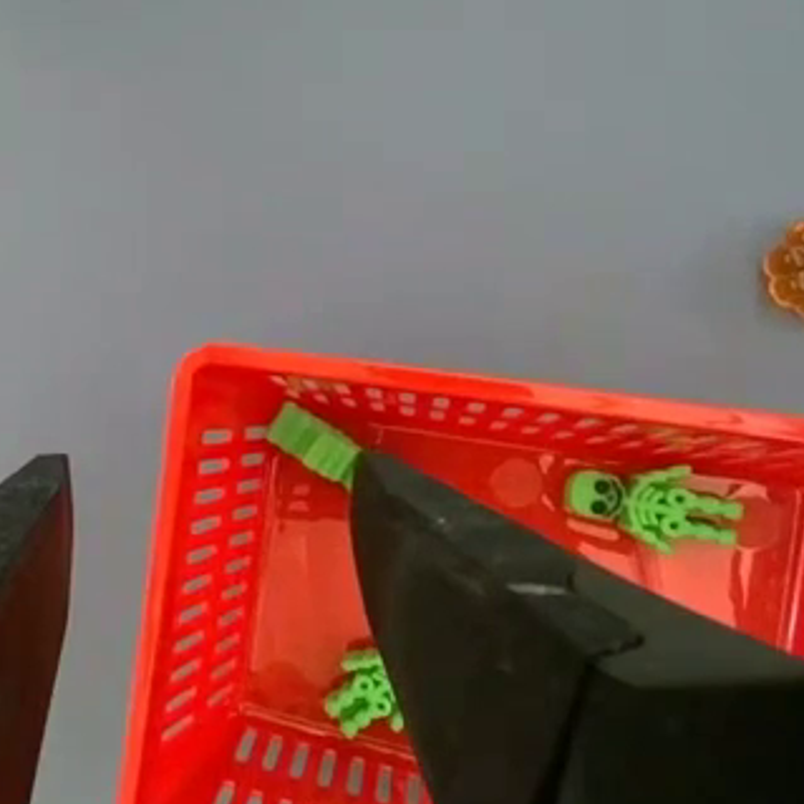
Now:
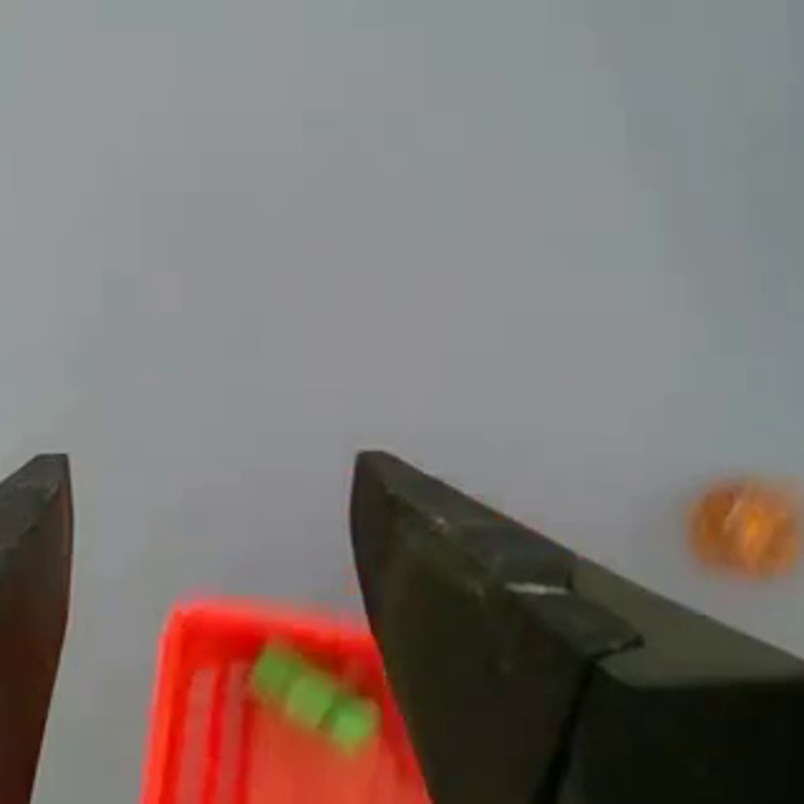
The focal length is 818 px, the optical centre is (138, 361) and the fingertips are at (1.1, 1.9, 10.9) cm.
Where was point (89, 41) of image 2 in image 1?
out of view
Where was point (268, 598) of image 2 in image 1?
[290, 345]
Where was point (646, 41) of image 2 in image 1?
out of view
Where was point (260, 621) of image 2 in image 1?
[280, 365]
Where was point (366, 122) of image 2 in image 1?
out of view
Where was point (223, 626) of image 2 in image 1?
[240, 365]
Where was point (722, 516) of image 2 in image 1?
[800, 264]
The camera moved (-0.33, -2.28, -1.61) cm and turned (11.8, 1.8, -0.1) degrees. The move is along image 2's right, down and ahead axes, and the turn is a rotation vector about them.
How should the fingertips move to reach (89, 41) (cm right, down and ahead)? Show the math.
Same point in image 1: out of view, so can't triangulate
Depth ≈ 29.8 cm
Right of the camera = (x - centre x) × depth / focal length = (89 - 138) × 29.8 / 818 = -1.8 cm
Down from the camera = (y - centre y) × depth / focal length = (41 - 361) × 29.8 / 818 = -11.7 cm
Offset = (right, down, depth) - fingertips = (-1.8, -11.7, 29.8) - (1.1, 1.9, 10.9) = (-2.9, -13.6, 18.9) cm
Is that point where the fingertips would close? no
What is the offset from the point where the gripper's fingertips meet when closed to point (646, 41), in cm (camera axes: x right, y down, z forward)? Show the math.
Same point in image 1: out of view, so can't triangulate
Depth ≈ 23.7 cm
Right of the camera ≈ 14.9 cm
Down from the camera ≈ -9.4 cm
Offset = (right, down, depth) - fingertips = (14.9, -9.4, 23.7) - (1.1, 1.9, 10.9) = (13.8, -11.3, 12.8) cm
Is that point where the fingertips would close? no
